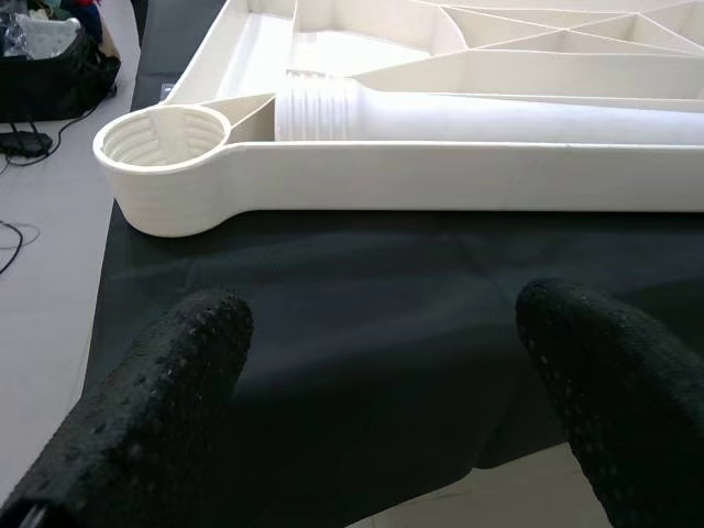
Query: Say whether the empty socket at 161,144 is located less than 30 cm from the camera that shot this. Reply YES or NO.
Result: YES
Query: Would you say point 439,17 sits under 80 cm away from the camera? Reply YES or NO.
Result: YES
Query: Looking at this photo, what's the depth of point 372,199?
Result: 20.9 cm
